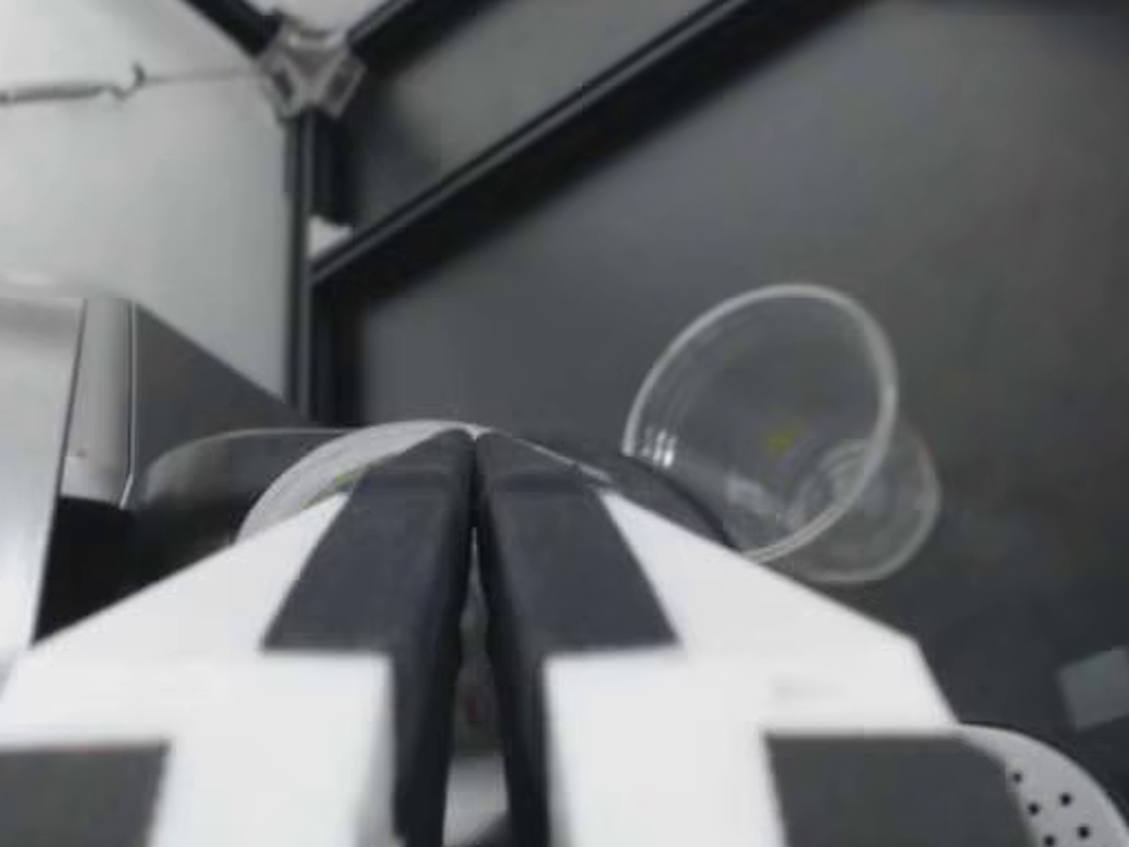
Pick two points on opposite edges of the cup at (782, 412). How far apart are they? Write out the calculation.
Physical size ≈ 9.9 cm
Edge pixels: (684, 329), (927, 533)
Size in the image = sqrt((927 - 684)^2 + (533 - 329)^2) = 317 px
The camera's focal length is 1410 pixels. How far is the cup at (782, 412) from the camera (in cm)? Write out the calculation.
Distance = focal length * physical size / size in the image = 1410 * 9.9 / 317 = 44.0 cm
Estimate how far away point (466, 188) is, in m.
0.639
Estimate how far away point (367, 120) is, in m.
0.741
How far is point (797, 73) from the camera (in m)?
0.555
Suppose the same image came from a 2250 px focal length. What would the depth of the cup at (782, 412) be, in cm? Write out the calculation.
Distance = focal length * physical size / size in the image = 2250 * 9.9 / 317 = 70.3 cm
